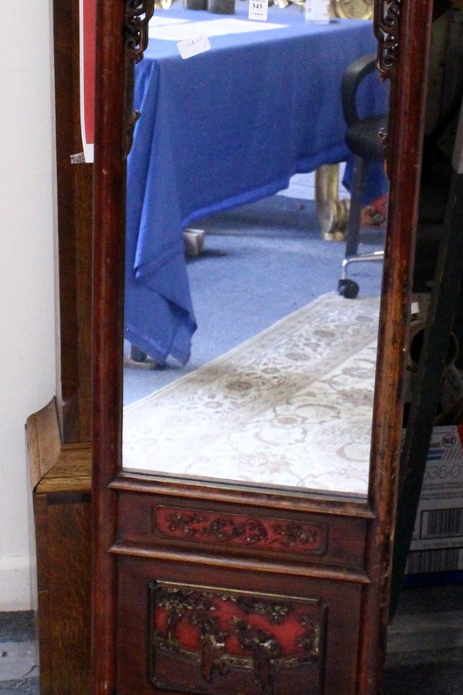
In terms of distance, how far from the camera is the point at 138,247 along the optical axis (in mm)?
1841

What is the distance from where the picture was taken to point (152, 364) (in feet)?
6.28

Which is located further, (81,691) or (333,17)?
(81,691)

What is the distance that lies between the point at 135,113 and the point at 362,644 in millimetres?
796

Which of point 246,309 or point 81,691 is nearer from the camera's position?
point 246,309

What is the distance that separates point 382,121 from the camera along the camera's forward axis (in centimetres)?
171

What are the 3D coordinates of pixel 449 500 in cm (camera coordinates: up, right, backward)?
(-26, 37, -243)

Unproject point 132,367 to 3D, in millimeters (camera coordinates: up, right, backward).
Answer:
(-26, -134, -1911)

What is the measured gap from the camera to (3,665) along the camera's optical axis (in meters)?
2.33

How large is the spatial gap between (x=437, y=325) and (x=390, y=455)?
34 cm

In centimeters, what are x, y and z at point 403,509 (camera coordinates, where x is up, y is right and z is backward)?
(-26, 28, -231)

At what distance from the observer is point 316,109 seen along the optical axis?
1.76m

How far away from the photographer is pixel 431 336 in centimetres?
215

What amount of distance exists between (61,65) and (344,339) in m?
0.56

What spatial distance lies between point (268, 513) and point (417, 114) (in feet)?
1.92

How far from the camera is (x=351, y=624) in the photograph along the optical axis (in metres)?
1.98

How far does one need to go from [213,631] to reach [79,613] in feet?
0.82

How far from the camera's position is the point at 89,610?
7.12 feet

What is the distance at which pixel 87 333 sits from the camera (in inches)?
82.6

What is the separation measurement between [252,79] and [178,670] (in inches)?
33.7
